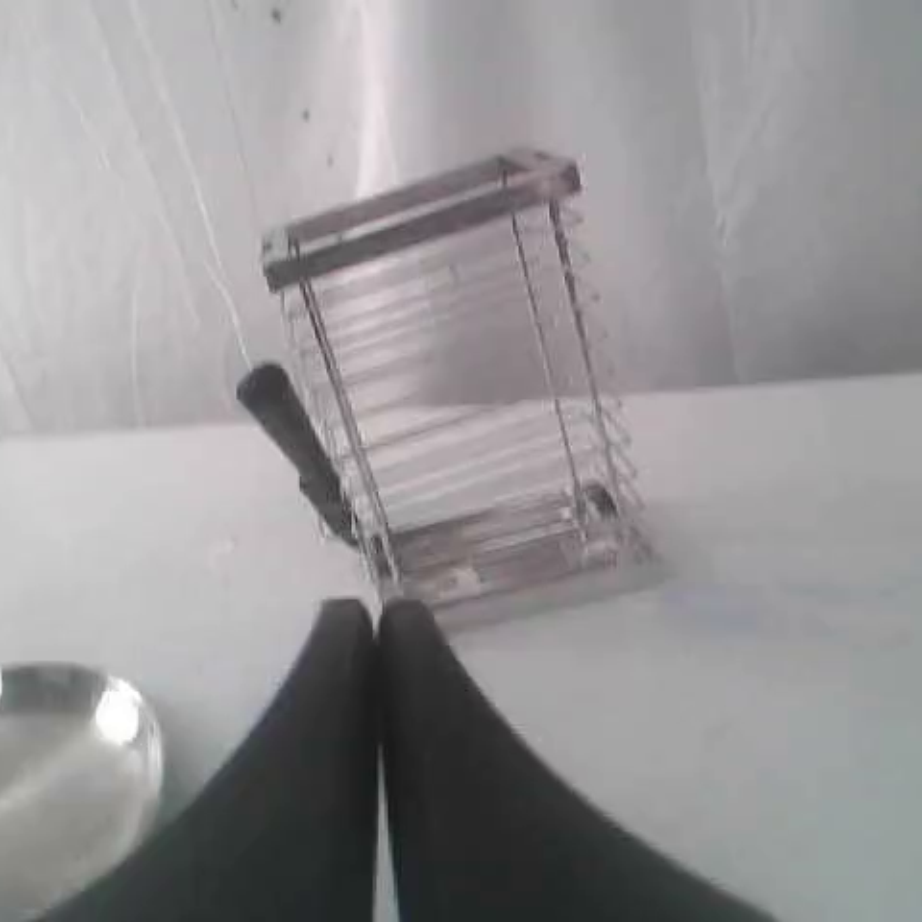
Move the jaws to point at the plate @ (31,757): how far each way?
Left 161 mm, down 253 mm

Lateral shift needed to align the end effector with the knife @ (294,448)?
Left 28 mm

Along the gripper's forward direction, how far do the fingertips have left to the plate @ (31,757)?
291 mm

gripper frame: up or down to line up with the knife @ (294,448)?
Down

